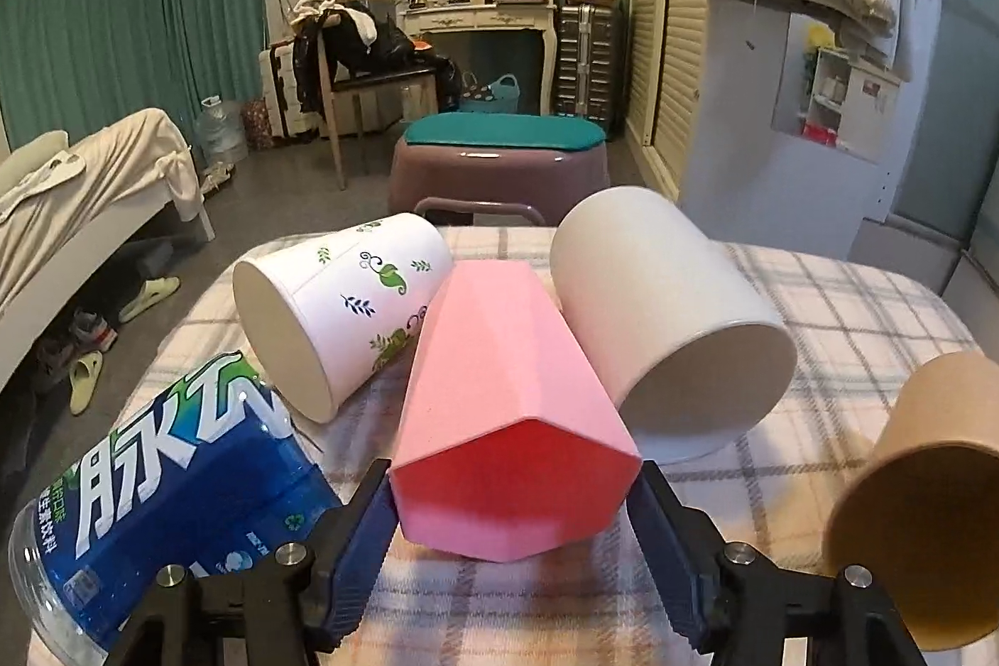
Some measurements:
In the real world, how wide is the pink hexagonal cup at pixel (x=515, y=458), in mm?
About 59 mm
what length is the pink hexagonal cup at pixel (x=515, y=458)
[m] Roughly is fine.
About 0.08 m
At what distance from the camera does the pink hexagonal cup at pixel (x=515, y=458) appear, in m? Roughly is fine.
About 0.10 m
